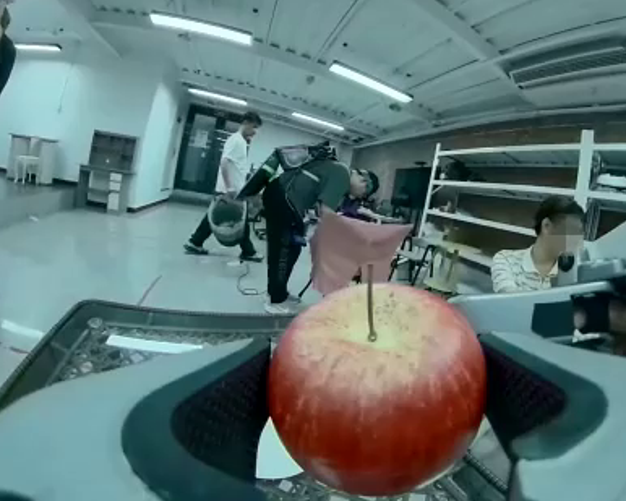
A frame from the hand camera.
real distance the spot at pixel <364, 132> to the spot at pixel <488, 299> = 606 cm.
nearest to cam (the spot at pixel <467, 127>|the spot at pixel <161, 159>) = The spot at pixel <467, 127>.
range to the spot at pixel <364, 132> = 535 cm.
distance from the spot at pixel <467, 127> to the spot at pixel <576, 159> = 204 cm.
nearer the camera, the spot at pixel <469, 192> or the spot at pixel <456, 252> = The spot at pixel <456, 252>.
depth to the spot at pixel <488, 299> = 11 cm.
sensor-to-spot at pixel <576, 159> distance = 145 cm.
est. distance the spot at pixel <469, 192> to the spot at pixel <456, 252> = 141 cm.
